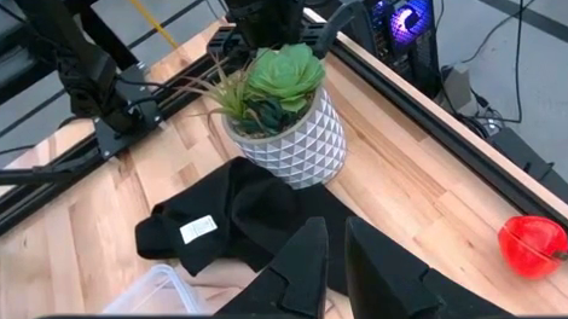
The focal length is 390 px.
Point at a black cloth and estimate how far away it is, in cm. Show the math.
Position in the image: (259, 210)
Opposite edges: (241, 259), (253, 163)
Size in the image = √((253 - 241)² + (259 - 163)²) = 97 px
Physical size ≈ 11.7 cm
Depth = focal length × physical size / size in the image = 390 × 11.7 / 97 = 47.0 cm
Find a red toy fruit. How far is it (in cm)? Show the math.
Position in the image: (532, 237)
Opposite edges: (534, 216), (534, 278)
Size in the image = 278 - 216 = 62 px
Physical size ≈ 5.8 cm
Depth = focal length × physical size / size in the image = 390 × 5.8 / 62 = 36.5 cm
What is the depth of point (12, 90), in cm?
92.0
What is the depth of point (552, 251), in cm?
36.1
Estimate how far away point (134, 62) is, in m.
1.561
